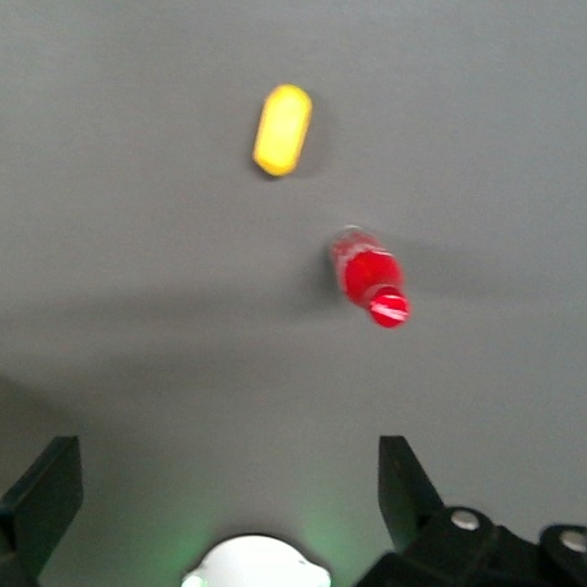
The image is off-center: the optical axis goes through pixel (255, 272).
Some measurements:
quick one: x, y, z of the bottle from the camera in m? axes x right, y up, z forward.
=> (0.089, 0.000, 0.401)
